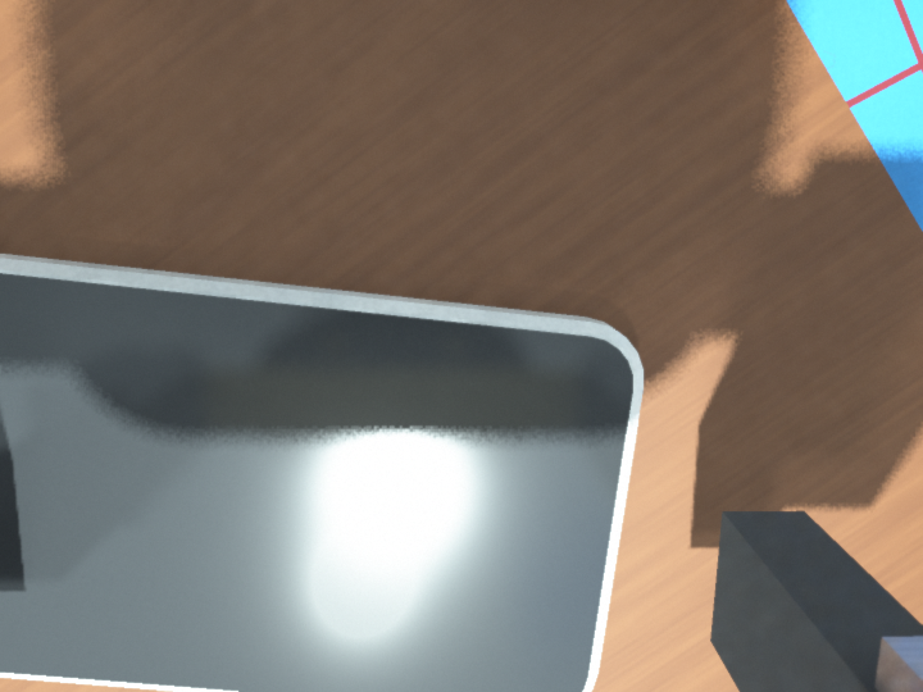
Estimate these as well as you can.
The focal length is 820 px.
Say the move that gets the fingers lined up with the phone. left by 0.4 inches and up by 0.4 inches
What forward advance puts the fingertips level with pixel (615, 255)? 0.8 inches
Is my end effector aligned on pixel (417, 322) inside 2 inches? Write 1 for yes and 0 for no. 1
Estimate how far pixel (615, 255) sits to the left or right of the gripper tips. right by 1.6 inches
